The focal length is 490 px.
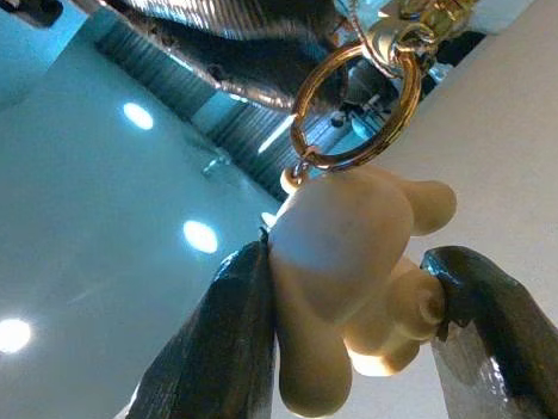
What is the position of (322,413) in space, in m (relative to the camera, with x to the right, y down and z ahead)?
(0.007, 0.035, 0.083)

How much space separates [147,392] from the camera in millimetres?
67

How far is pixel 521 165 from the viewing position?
0.511 m

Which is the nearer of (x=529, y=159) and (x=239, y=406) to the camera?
(x=239, y=406)

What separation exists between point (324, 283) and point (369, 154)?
0.027 m

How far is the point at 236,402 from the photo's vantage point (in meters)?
0.063

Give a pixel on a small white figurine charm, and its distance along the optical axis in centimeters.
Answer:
(349, 275), 8.2 centimeters

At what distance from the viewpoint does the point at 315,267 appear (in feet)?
0.280

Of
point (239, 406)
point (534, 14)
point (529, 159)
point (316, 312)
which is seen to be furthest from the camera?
point (534, 14)

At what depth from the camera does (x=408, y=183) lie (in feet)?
0.310

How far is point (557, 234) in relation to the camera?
1.398 ft

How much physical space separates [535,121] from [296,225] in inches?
21.19

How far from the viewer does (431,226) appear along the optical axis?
96mm

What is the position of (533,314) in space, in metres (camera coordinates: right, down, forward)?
(0.038, 0.016, 0.071)

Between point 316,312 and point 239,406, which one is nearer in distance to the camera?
point 239,406

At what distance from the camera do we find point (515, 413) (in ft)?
0.201
